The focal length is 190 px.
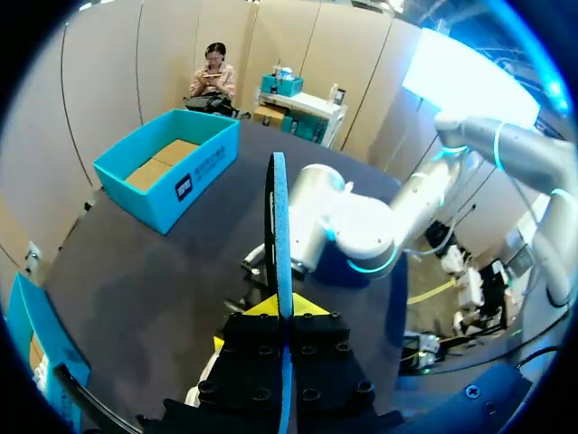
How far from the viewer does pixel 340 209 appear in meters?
0.30

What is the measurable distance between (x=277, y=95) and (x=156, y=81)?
133.2 centimetres

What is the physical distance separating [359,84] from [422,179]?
1.75 metres

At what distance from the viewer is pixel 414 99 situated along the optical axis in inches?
49.52

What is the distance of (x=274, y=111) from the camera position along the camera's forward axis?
159.3 centimetres

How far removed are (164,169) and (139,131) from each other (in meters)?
0.17

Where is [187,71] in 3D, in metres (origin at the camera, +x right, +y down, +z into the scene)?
(-1.204, -1.753, 1.552)

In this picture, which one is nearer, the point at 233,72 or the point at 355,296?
the point at 355,296

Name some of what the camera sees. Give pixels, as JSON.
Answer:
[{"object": "insole", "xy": [279, 225]}]

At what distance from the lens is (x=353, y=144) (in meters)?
1.93

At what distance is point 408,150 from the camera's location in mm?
1609

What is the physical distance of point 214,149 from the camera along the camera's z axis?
465 mm

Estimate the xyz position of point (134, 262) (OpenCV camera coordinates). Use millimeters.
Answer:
(-355, 102, 323)

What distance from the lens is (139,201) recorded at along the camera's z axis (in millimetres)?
308

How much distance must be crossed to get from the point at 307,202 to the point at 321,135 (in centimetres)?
149.5

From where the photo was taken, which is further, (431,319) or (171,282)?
(431,319)

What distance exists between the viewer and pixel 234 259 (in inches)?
15.70

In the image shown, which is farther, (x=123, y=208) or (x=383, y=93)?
(x=383, y=93)
